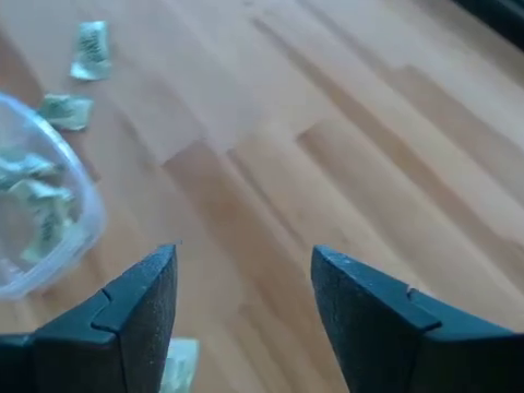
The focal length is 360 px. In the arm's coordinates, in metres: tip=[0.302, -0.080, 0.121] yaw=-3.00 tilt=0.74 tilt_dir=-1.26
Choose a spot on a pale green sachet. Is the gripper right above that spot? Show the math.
Pale green sachet: pixel (92, 66)
Where the gripper would land: (261, 297)
Offset right in the image: about -0.134 m
Offset up in the image: about 0.191 m
Image right, in the arm's axes = (cos(yaw), sin(yaw)) = (cos(-3.00), sin(-3.00)) = (-0.990, -0.141)
Image up, in the arm's axes = (-sin(yaw), cos(yaw)) = (0.141, -0.990)
Move = offset right * image right + offset up * image up = -0.134 * (-0.990, -0.141) + 0.191 * (0.141, -0.990) = (0.160, -0.170) m
Goal = tip + move = (0.302, -0.080) + (0.160, -0.170) = (0.462, -0.250) m
Distance to move = sqrt(0.160^2 + (-0.170)^2) = 0.233 m
Lined up (within 0.02 m)? 0.233 >= 0.02, so no
